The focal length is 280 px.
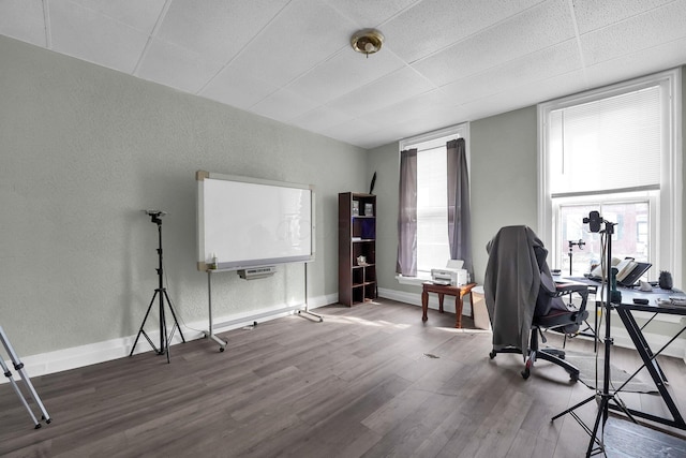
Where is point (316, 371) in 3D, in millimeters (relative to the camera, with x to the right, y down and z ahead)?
(-223, 1209, 2408)

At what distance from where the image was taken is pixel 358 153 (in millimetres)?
5098

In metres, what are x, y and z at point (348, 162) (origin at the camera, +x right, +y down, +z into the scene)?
(0.10, -1.15, 4.91)

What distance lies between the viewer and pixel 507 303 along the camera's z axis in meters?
2.41

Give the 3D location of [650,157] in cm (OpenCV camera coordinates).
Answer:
(294, -69, 272)

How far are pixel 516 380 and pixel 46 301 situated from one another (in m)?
3.87

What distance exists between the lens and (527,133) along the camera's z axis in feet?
11.3

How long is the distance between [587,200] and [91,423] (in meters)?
4.71

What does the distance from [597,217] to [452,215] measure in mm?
2434

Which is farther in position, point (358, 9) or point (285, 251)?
point (285, 251)

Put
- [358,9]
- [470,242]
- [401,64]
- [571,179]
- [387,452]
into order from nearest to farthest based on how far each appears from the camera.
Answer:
[387,452]
[358,9]
[401,64]
[571,179]
[470,242]

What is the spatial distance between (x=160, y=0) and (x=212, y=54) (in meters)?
0.58

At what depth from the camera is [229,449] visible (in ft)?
5.11

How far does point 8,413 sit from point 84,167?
1.88 metres

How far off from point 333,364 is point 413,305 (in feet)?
7.63

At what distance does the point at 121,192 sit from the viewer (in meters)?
2.71

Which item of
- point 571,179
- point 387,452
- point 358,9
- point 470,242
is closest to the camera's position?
point 387,452

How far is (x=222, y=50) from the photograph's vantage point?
2.36m

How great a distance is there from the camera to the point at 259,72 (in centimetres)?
268

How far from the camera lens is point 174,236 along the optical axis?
304 cm

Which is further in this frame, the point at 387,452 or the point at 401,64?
the point at 401,64

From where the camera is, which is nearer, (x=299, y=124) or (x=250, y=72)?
(x=250, y=72)

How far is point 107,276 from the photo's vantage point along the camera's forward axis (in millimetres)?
2637
